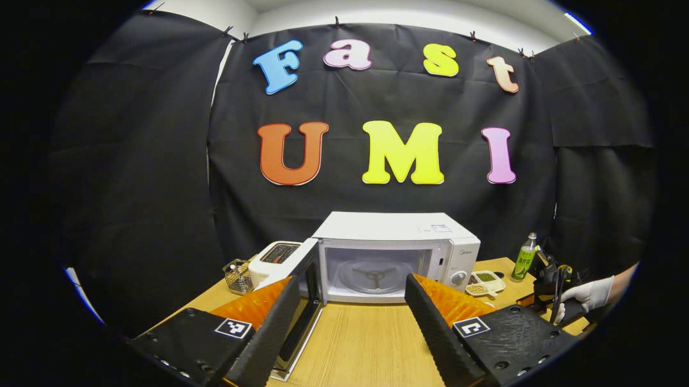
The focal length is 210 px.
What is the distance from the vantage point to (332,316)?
43.8cm

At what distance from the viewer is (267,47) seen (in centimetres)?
72.3

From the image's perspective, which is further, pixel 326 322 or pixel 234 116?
pixel 234 116

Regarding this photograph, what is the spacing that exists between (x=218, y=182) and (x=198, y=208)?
0.160 metres

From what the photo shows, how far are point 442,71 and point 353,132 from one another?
1.802ft

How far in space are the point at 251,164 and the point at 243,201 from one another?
18.0 centimetres

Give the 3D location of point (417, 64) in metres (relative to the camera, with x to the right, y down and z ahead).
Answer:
(0.316, -0.662, 0.714)

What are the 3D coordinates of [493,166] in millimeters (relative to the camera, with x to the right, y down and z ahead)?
(623, -129, 696)

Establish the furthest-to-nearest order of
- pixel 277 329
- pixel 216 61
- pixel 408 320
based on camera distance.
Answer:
pixel 216 61 → pixel 408 320 → pixel 277 329

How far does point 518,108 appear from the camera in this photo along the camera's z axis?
2.078 ft

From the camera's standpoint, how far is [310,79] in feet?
2.469

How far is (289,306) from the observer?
0.112m

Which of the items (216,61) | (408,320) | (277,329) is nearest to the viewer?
(277,329)

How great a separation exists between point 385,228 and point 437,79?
777 millimetres

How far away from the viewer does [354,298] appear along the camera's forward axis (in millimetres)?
484

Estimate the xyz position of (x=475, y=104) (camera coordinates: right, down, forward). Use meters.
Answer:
(0.581, -0.455, 0.703)

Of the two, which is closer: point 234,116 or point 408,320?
point 408,320

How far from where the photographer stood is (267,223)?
0.802m

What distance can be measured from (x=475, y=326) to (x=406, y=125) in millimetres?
814

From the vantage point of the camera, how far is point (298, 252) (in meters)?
0.380

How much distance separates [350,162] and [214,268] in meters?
0.829

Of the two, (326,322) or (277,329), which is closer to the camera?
(277,329)

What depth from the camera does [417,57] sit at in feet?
2.316
